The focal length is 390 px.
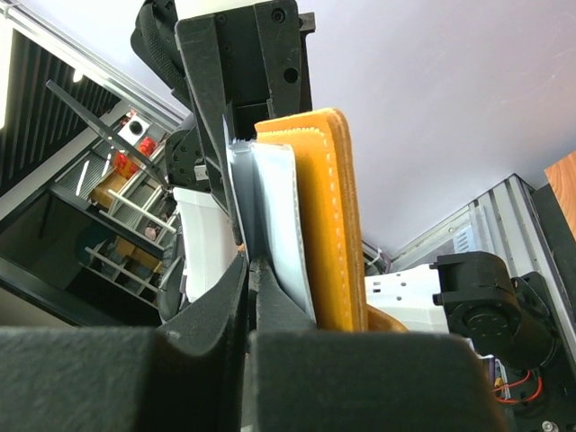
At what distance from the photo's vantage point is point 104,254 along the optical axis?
14.255 ft

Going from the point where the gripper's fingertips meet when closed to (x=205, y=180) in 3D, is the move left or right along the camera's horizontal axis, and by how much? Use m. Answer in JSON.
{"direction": "left", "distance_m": 0.059}

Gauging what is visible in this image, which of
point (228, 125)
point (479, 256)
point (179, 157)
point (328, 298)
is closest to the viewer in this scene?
point (328, 298)

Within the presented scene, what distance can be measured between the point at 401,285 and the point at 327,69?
36.1 centimetres

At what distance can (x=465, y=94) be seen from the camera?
0.588 m

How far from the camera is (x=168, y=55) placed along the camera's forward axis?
0.282 m

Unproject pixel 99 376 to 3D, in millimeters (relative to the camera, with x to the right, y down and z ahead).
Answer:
(-15, 13, 31)

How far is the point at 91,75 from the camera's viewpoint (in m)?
0.676

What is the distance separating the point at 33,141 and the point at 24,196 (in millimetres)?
577

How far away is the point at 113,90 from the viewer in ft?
2.246

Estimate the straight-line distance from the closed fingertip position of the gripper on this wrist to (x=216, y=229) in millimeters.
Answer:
238

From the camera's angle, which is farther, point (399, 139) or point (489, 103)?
point (399, 139)

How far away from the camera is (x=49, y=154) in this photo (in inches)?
164.67

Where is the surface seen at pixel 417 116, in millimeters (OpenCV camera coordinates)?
(205, -159, 626)

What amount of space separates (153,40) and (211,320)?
0.857 feet

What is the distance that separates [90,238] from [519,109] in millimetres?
4561

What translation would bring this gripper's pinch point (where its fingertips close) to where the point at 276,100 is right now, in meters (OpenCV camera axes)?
(0.008, -0.077, 0.045)

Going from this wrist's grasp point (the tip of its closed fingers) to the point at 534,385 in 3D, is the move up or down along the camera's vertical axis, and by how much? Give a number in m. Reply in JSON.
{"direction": "down", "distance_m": 0.162}

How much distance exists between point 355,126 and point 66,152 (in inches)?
175.57

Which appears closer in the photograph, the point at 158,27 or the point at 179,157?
the point at 158,27

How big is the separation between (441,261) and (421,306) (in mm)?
59

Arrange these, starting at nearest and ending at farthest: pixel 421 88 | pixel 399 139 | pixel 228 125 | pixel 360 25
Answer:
pixel 228 125 → pixel 360 25 → pixel 421 88 → pixel 399 139

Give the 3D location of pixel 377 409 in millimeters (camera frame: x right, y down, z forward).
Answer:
(7, 15, 30)

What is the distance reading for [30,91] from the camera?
3.189m

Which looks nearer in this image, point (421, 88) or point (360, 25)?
point (360, 25)

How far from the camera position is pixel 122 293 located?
441.9 centimetres

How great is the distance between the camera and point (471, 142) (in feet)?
2.083
